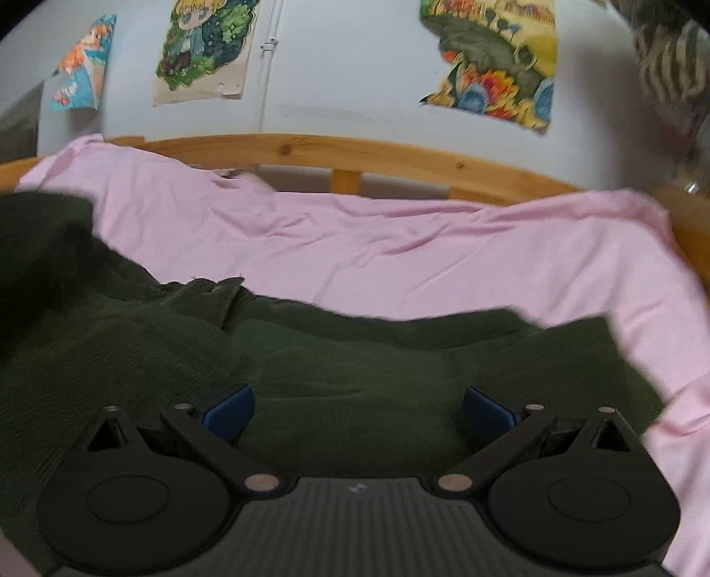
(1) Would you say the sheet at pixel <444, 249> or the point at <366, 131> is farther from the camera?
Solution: point at <366, 131>
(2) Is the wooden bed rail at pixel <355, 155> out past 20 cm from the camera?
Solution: Yes
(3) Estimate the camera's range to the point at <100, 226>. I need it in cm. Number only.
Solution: 33.2
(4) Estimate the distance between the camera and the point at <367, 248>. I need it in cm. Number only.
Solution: 41.8
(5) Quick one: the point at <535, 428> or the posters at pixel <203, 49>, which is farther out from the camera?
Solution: posters at pixel <203, 49>
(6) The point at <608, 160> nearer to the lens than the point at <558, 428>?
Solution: No
